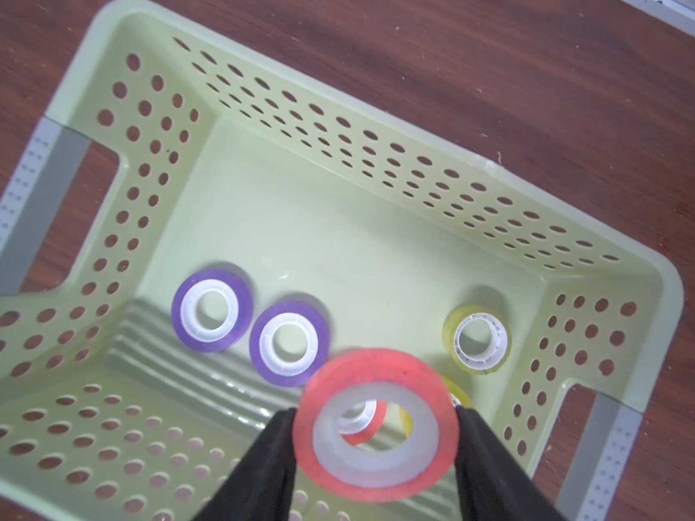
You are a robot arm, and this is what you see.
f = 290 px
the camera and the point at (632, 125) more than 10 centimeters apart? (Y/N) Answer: Y
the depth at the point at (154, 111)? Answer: 17.7 centimeters
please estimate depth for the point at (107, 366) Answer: 21.1 centimeters
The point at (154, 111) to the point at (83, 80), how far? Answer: 3.4 centimeters
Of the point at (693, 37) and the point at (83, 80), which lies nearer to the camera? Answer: the point at (83, 80)
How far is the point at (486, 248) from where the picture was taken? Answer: 21.0 centimeters
